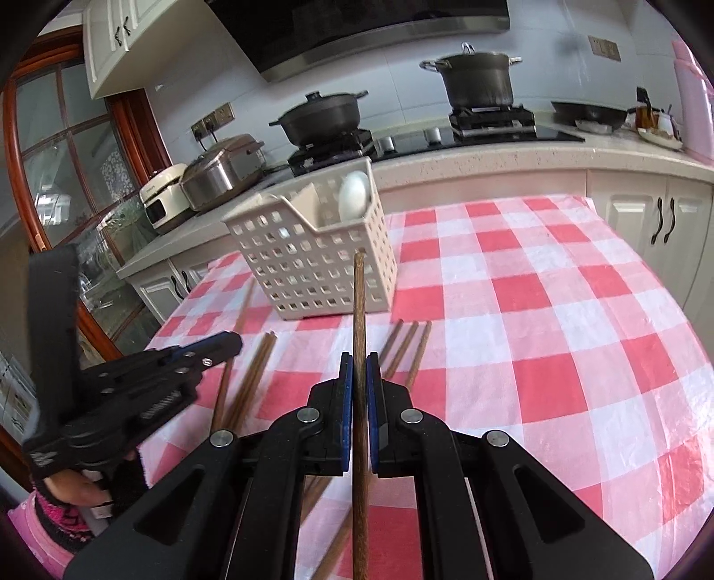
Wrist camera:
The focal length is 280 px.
which one closer to camera, the spot at (297, 219) or the spot at (253, 282)?
The spot at (297, 219).
Can you tell how much farther the camera is from the table at (558, 321) than from the spot at (334, 490)? Write N/A for anything that's not in the picture.
~4.9 cm.
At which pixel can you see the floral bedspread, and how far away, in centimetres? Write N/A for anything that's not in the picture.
N/A
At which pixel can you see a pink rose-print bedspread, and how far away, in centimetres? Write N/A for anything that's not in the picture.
N/A
Depth to the spot at (226, 132), please.
~98.2 cm.
